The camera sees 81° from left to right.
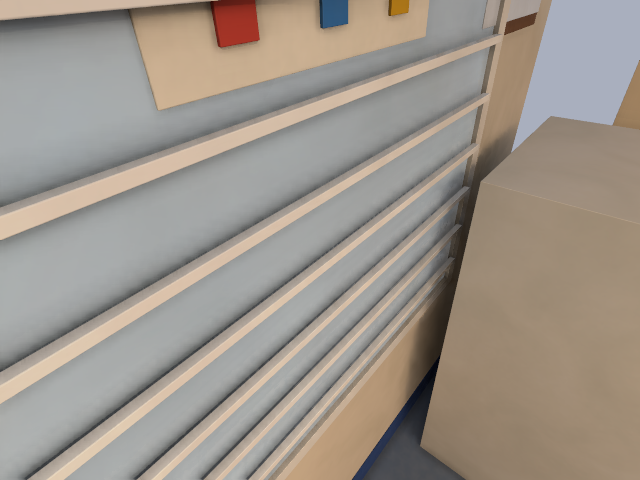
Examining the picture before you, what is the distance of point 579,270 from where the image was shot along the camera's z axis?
975 millimetres

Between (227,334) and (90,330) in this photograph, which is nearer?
(90,330)

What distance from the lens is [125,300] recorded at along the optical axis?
17.41 inches

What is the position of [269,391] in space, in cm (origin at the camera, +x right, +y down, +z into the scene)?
(-10.8, 32.4, 79.6)

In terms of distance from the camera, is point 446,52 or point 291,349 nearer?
point 291,349

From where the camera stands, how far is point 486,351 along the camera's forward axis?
51.80 inches

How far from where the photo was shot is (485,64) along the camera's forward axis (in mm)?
1067

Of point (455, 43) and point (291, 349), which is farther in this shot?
point (455, 43)

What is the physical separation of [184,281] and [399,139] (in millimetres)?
577

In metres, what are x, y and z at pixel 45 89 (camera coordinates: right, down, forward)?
(-0.239, -0.131, 0.324)

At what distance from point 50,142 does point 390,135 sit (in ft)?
2.048

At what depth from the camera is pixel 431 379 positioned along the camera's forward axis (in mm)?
2216

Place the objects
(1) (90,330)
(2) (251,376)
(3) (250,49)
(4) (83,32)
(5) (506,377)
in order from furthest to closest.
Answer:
(5) (506,377)
(2) (251,376)
(3) (250,49)
(1) (90,330)
(4) (83,32)

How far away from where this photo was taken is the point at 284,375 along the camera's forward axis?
2.691 feet

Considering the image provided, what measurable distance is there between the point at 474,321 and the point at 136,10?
1.275 m

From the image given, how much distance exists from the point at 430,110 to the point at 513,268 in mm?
536

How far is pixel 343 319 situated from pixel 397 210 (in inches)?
12.05

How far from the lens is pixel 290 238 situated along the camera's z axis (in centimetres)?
66.3

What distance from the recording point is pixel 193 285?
530 mm

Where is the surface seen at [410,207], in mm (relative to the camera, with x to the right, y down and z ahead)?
(248, -89, 1021)

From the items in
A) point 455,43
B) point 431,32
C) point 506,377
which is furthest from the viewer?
point 506,377

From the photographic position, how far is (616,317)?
96.9cm

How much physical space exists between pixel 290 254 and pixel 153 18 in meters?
0.412
